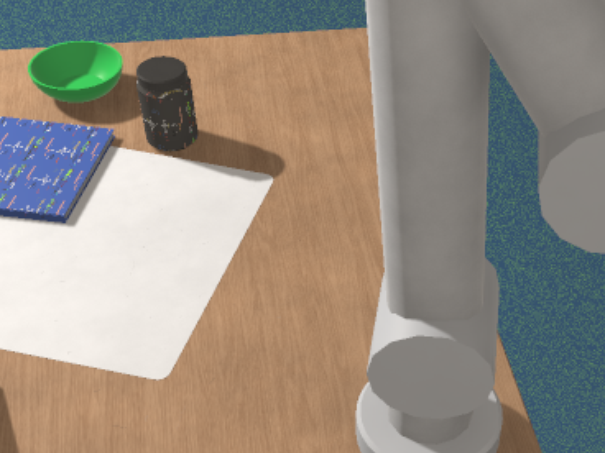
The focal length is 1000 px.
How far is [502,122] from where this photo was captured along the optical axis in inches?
111.28

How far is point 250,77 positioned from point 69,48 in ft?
0.755

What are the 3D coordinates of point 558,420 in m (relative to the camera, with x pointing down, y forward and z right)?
(0.407, 2.024, 0.531)

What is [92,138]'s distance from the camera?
1261mm

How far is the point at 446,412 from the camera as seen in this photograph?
80.9cm

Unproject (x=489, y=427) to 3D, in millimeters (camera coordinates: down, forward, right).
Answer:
(181, 878, 166)

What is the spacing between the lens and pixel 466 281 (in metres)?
0.744

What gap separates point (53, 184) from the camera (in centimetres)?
119.7

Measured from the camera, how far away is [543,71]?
0.586 meters

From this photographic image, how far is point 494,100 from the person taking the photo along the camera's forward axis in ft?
9.536

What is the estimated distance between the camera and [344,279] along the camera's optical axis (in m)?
1.078
